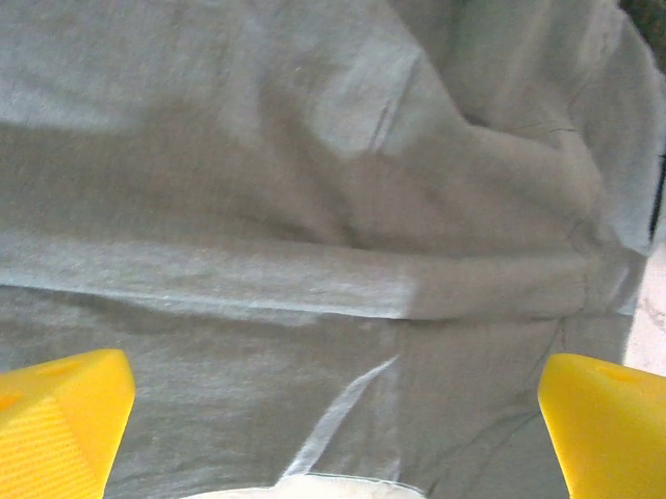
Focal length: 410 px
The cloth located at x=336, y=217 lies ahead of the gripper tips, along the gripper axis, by 126 millimetres.
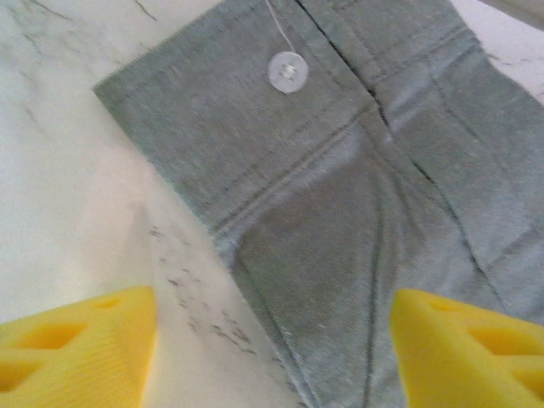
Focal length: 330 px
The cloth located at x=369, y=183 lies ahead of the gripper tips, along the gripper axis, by 26 millimetres.
